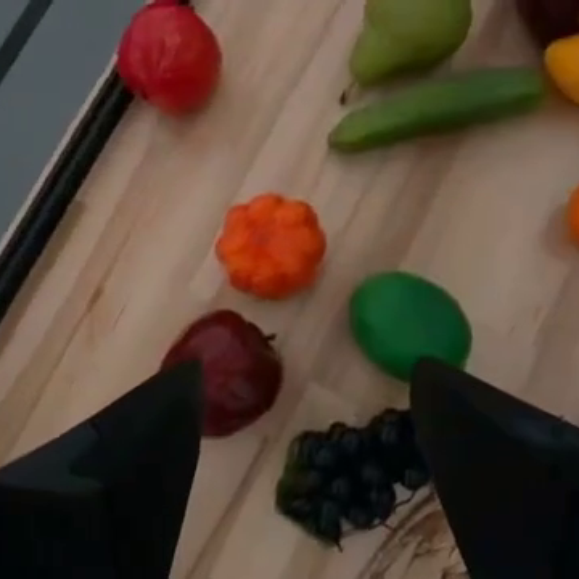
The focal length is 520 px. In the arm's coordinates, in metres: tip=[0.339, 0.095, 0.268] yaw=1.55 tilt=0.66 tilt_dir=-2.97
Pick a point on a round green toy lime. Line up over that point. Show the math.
Round green toy lime: pixel (410, 324)
Spot straight below the gripper: (341, 430)
Gap right in the picture ≈ 0.046 m
Gap up in the picture ≈ 0.063 m
Picture right, in the arm's axes = (cos(yaw), sin(yaw)) = (cos(1.55), sin(1.55)) = (0.021, 1.000)
Picture up, in the arm's axes = (-sin(yaw), cos(yaw)) = (-1.000, 0.021)
Move = gap right * picture right + gap up * picture up = 0.046 * (0.021, 1.000) + 0.063 * (-1.000, 0.021) = (-0.062, 0.047) m
New position = tip + move = (0.339, 0.095) + (-0.062, 0.047) = (0.277, 0.142) m
Length of the move = sqrt((-0.062)^2 + 0.047^2) = 0.078 m
Lined up to begin with (within 0.02 m)? 0.078 >= 0.02, so no
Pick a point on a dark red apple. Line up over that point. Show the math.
Dark red apple: pixel (221, 340)
Spot straight below the gripper: (341, 430)
Gap right in the picture ≈ -0.075 m
Gap up in the picture ≈ 0.055 m
Picture right, in the arm's axes = (cos(yaw), sin(yaw)) = (cos(1.55), sin(1.55)) = (0.021, 1.000)
Picture up, in the arm's axes = (-sin(yaw), cos(yaw)) = (-1.000, 0.021)
Move = gap right * picture right + gap up * picture up = -0.075 * (0.021, 1.000) + 0.055 * (-1.000, 0.021) = (-0.057, -0.074) m
New position = tip + move = (0.339, 0.095) + (-0.057, -0.074) = (0.282, 0.021) m
Length of the move = sqrt((-0.057)^2 + (-0.074)^2) = 0.093 m
Lined up to begin with (within 0.02 m)? 0.093 >= 0.02, so no
